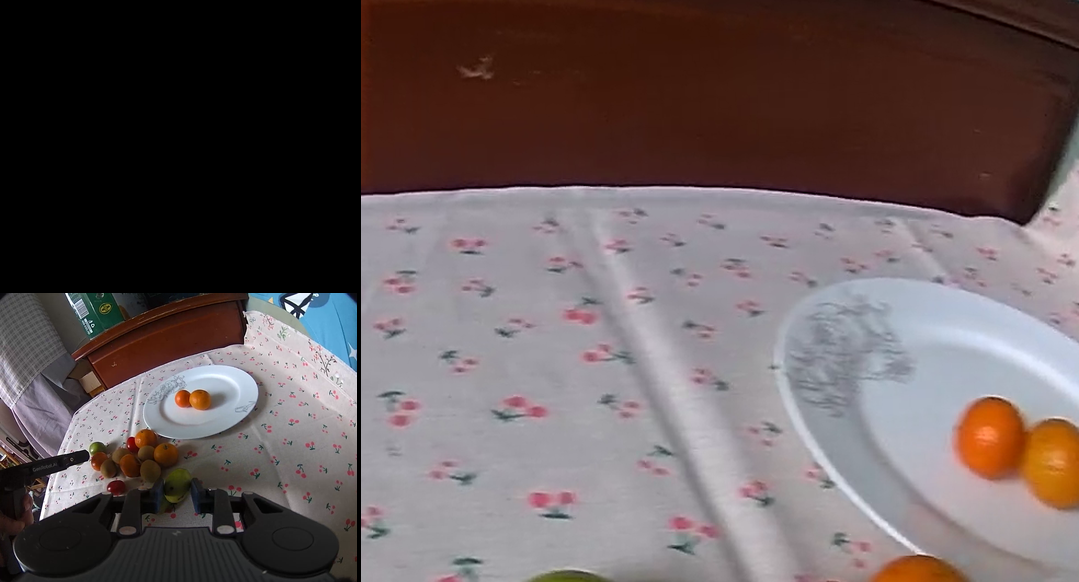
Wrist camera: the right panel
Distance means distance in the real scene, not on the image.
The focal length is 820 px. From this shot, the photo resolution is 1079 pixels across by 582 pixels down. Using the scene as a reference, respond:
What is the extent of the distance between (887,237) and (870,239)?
0.041ft

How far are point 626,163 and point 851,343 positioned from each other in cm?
15.5

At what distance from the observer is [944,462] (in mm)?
303

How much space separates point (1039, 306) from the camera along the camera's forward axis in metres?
0.460

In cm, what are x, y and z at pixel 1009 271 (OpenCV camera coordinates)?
(17.9, -1.9, 48.7)

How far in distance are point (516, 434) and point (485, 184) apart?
0.173 m

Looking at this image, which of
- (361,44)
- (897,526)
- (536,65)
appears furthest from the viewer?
(536,65)

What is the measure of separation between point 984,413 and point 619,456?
13.7 cm

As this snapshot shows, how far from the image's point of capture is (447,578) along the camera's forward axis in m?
0.209

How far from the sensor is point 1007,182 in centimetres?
53.1

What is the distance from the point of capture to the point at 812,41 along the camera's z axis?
42.0 cm

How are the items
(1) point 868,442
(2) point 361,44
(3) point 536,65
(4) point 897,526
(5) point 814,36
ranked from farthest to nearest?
(5) point 814,36, (3) point 536,65, (2) point 361,44, (1) point 868,442, (4) point 897,526

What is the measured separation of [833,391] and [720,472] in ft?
0.207

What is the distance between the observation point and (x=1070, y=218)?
1.705ft

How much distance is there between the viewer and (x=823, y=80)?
438mm

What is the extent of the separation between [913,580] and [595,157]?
272 millimetres

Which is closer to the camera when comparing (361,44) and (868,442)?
(868,442)

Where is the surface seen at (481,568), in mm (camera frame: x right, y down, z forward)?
(-67, 78, 215)

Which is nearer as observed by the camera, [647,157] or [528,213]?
[528,213]

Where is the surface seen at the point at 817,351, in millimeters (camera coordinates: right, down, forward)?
(39, 23, 329)

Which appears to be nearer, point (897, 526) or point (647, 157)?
point (897, 526)

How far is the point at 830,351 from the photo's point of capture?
33.4 centimetres

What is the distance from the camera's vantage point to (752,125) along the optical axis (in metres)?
0.438
